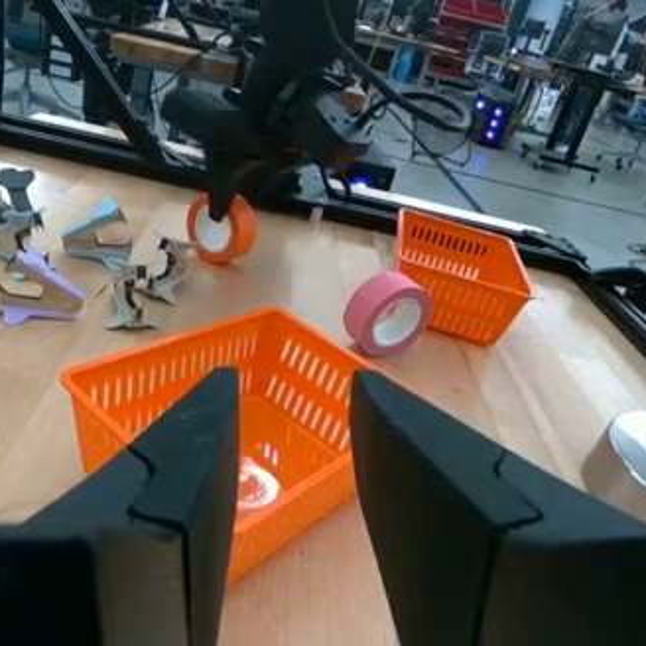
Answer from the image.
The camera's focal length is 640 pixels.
For the pink tape roll, is its width over 0.9 inches? Write 1 for yes and 0 for no.
1

Camera distance of the pink tape roll? I need it in inches. Digits only.
17.7

Let's figure out how wide the small orange basket seen at [461, 284] is. I need it in inches. Digits only.
4.3

